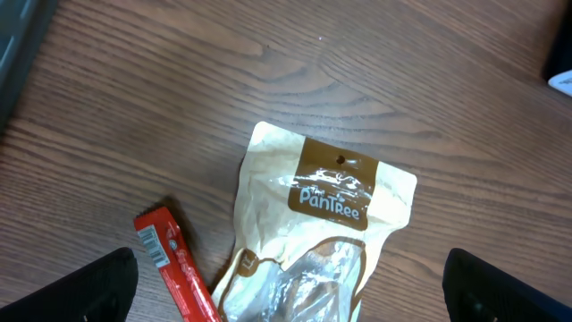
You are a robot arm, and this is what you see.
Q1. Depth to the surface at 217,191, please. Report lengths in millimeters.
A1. 240mm.

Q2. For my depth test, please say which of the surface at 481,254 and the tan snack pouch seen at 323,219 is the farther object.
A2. The surface at 481,254.

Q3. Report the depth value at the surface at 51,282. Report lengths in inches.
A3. 8.7in.

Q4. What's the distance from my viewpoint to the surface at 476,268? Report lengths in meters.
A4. 0.078m.

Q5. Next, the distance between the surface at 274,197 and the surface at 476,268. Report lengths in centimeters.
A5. 16.2cm.

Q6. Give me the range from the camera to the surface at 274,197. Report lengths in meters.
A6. 0.228m.

